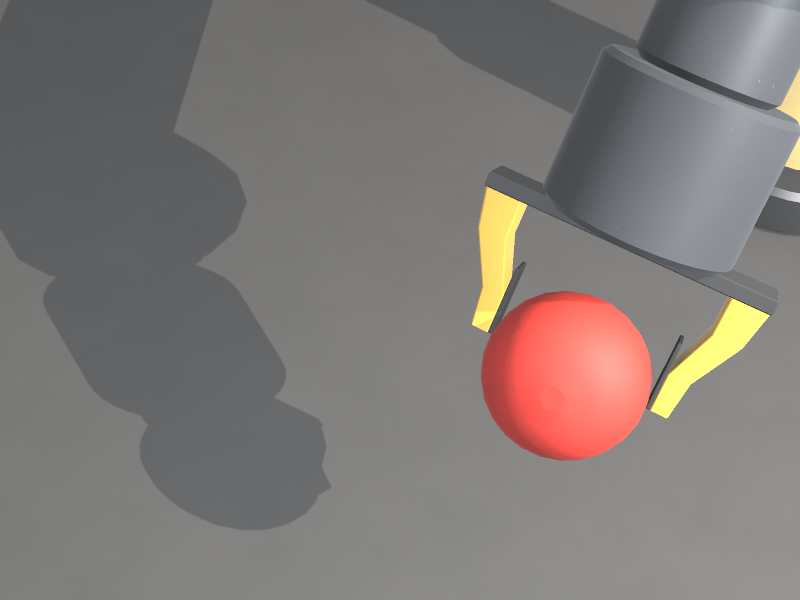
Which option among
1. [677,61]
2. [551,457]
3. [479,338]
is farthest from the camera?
[479,338]

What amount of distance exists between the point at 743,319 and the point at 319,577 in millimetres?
250

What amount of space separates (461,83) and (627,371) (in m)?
0.447

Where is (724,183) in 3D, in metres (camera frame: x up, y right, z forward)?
(0.040, 0.110, 0.396)

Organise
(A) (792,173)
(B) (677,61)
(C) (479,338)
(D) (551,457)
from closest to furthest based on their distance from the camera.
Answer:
(B) (677,61)
(D) (551,457)
(C) (479,338)
(A) (792,173)

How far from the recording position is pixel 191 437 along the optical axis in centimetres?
61.0

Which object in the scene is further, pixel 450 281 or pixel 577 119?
pixel 450 281

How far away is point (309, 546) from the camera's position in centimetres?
57.5

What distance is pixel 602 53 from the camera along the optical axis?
41.7 cm

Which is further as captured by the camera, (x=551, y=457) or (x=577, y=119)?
(x=551, y=457)

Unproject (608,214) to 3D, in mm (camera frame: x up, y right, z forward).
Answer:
(30, 72, 404)

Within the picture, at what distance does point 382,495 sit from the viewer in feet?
1.967

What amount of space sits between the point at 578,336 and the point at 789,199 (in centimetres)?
37.3

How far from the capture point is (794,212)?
75.0cm

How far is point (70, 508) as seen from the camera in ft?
1.884

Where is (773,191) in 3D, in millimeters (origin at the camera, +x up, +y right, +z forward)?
(69, 239, 744)

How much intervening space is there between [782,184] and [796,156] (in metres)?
0.022

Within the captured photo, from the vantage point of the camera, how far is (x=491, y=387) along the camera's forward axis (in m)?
0.443

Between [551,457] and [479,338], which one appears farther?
[479,338]

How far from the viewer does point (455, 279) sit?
707mm

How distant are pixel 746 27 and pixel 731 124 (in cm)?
3.3

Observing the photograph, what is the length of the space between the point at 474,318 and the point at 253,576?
190mm

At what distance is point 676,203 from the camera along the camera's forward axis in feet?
1.302
